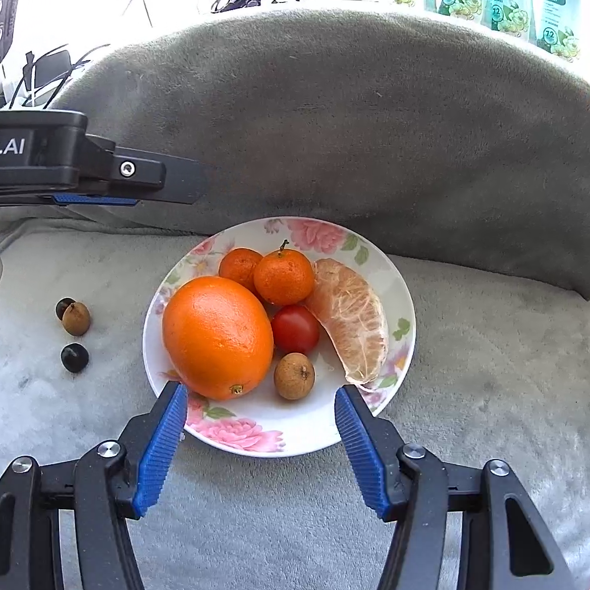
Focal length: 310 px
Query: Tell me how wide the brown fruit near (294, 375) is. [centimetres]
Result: 2.4
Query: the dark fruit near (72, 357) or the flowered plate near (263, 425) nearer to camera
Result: flowered plate
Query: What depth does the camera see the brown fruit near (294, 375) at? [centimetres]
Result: 17.5
